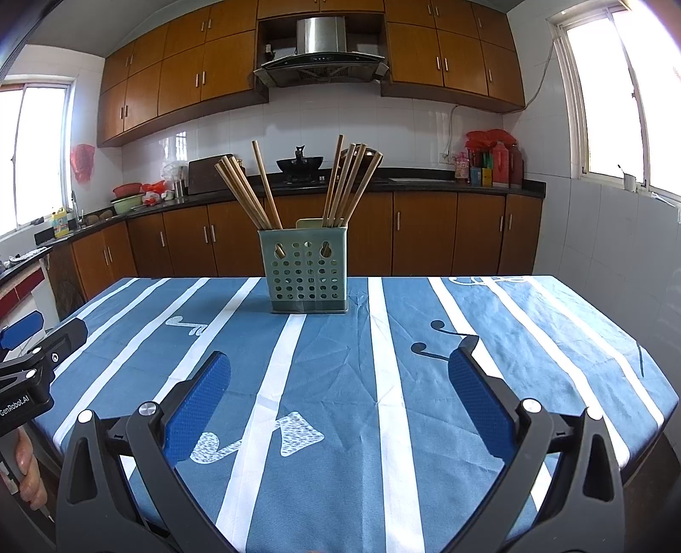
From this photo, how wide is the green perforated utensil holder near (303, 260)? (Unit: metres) About 0.128 m across.
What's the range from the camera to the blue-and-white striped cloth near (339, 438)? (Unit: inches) Looks like 8.4 in.
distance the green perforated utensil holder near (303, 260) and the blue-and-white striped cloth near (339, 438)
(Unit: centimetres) They're about 25.9 cm apart.
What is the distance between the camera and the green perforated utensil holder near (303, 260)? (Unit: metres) Looks like 0.394 m.
